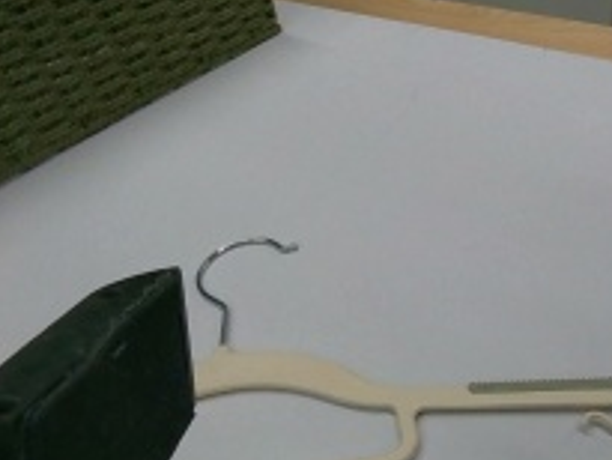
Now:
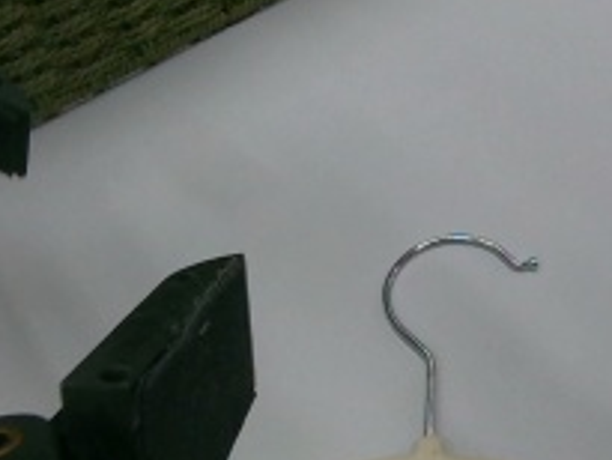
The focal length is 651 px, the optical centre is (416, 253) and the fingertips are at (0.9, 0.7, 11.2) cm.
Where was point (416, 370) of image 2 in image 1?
[217, 315]
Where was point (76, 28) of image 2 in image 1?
out of view
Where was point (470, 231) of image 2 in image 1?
[255, 235]
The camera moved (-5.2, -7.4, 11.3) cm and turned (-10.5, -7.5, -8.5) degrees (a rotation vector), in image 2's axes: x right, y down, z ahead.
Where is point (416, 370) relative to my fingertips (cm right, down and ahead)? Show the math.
In image 1: (217, 315)
Lens distortion: small
Without the rotation = (217, 315) rotated by (10.5, 7.5, 8.5) degrees = (309, 172)
Shift in y = 172 − 370 = -198 px
Pixels from centre = 172 − 253 = -81 px
Depth = (focal length × move down − pixels from centre × move ahead) / shift = (651 × (-7.4) − (-81) × 11.3) / (-198) = (-4817.4 − (-915.3)) / (-198) = -3902.1 / (-198) = 19.7 cm
Right of the camera = (x − centre x) × depth / focal length = (416 − 416) × 19.7 / 651 = 0.0 cm
Down from the camera = (y − centre y) × depth / focal length = (370 − 253) × 19.7 / 651 = 3.5 cm
From the fingertips = (right, down, depth) − fingertips = (0.0, 3.5, 19.7) − (0.9, 0.7, 11.2) = (-0.9, 2.8, 8.5) cm
Between the fingers? no
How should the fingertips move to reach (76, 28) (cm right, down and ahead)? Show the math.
In image 1: out of view, so can't triangulate
Estimated depth ≈ 28.8 cm
Right of the camera ≈ -15.2 cm
Down from the camera ≈ -10.0 cm
From the fingertips = (right, down, depth) − fingertips = (-15.2, -10.0, 28.8) − (0.9, 0.7, 11.2) = (-16.1, -10.7, 17.6) cm
Between the fingers? no
